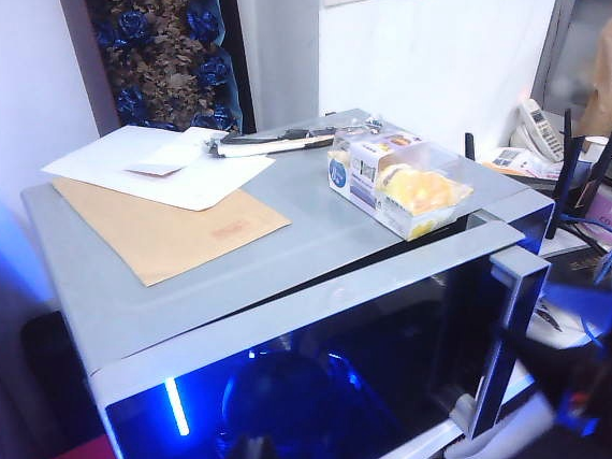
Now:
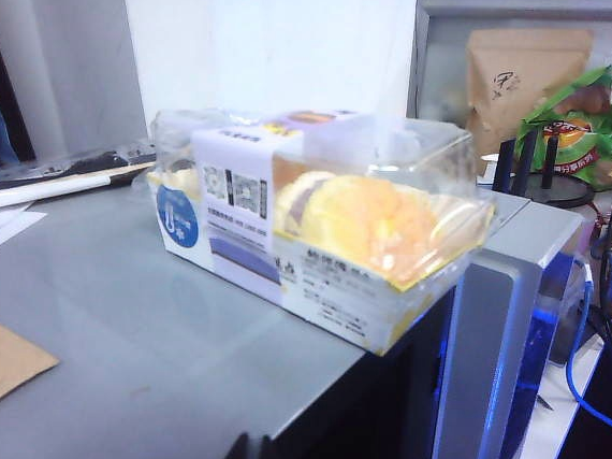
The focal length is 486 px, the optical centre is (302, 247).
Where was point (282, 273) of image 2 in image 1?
[376, 204]
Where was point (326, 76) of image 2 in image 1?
[458, 59]
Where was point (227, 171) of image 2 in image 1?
[361, 161]
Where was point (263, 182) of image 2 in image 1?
[374, 168]
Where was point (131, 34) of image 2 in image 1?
[319, 38]
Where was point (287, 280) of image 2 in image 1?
[378, 207]
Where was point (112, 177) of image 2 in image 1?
[305, 144]
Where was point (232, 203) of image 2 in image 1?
[361, 174]
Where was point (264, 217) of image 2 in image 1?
[373, 181]
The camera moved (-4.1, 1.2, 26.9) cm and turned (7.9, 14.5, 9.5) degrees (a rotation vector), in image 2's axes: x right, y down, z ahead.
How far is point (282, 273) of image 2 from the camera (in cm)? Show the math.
Match in image 1: (376, 204)
Lens distortion: small
Without the rotation = (376, 204) rotated by (-7.9, -14.5, -9.5) degrees = (250, 270)
Parallax in x = 250 - 282 = -32 px
Pixels from centre = 250 - 302 = -52 px
Depth = (focal length * move right - pixels from centre * move ahead) / parallax = (486 * (-4.1) - (-52) * 26.9) / (-32) = (-1992.6 - (-1398.8)) / (-32) = -593.8 / (-32) = 18.6 cm
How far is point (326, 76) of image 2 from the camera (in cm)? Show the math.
Match in image 1: (458, 59)
Lens distortion: small
Without the rotation = (458, 59) rotated by (-7.9, -14.5, -9.5) degrees = (302, 127)
Parallax in y = 127 - 76 = 51 px
Pixels from centre = 127 - 247 = -120 px
Depth = (focal length * move down - pixels from centre * move ahead) / parallax = (486 * 1.2 - (-120) * 26.9) / 51 = (583.2 - (-3228)) / 51 = 3811.2 / 51 = 74.7 cm
